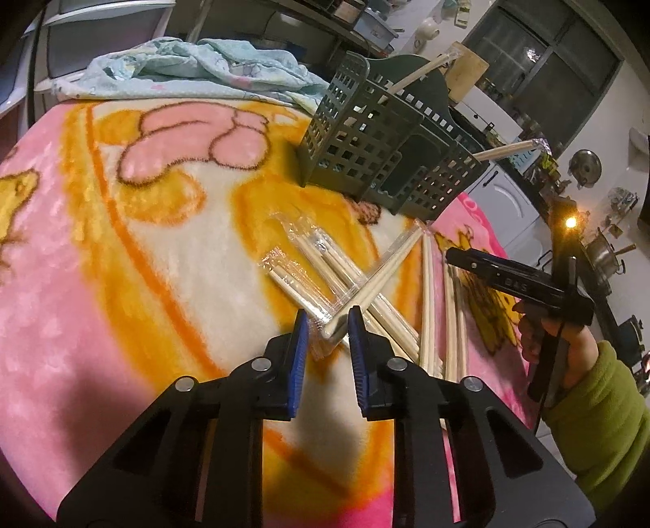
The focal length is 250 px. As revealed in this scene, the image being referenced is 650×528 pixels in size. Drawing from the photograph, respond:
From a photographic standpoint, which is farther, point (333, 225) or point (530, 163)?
point (530, 163)

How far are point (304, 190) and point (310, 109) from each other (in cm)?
20.1

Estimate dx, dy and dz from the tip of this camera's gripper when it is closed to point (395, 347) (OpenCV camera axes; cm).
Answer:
(4.6, 2.3, 2.1)

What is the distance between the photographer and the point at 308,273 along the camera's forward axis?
0.156 m

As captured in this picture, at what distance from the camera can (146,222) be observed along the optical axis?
0.119 meters

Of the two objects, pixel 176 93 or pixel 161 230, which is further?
pixel 176 93

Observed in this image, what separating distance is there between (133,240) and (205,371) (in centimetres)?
8.2

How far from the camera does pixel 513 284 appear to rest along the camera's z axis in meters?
0.172

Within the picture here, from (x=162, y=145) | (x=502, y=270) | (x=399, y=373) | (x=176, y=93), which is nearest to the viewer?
(x=399, y=373)

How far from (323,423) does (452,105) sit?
205.5cm

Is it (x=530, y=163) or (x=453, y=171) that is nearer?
(x=453, y=171)

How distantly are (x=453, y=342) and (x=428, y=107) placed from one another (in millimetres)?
248

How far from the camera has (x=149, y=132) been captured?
0.160m

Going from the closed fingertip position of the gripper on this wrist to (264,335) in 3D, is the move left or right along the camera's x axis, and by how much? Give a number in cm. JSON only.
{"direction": "left", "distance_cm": 3.0}

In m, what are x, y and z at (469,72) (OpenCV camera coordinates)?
(1.062, -1.369, 1.229)

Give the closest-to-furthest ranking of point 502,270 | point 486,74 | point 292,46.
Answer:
point 502,270 → point 292,46 → point 486,74

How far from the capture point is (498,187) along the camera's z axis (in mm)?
1139

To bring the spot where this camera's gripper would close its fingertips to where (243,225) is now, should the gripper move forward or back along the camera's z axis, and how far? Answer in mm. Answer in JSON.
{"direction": "forward", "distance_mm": 24}

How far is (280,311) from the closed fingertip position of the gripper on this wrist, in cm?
2.5

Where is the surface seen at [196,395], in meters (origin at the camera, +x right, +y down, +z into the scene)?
(-0.040, 0.042, 0.061)

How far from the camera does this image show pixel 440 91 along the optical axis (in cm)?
21.5

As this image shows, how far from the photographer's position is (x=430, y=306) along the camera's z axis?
183mm

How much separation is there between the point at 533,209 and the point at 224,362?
63.73 inches

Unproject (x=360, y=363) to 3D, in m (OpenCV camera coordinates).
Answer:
(0.012, 0.036, 0.081)

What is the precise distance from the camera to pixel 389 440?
4.37 inches

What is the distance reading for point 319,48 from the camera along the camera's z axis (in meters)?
1.106

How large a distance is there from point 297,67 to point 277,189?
0.952 feet
